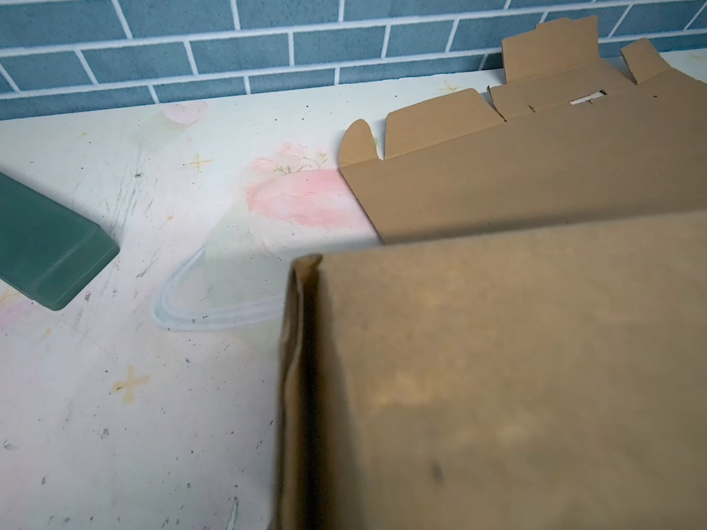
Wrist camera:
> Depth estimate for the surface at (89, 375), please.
That's 7.1 in.
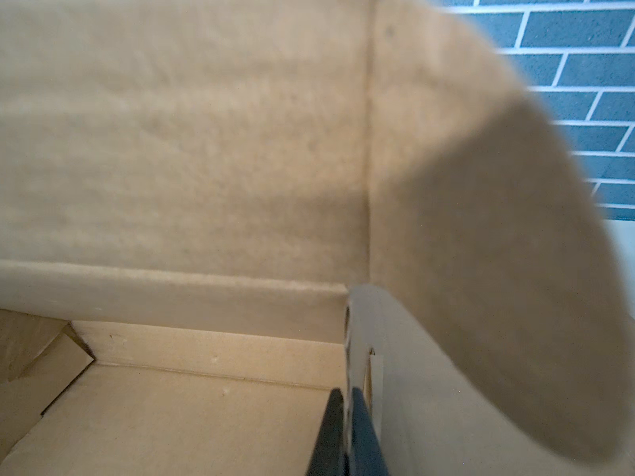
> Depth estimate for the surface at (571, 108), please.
That's 14.4 in.
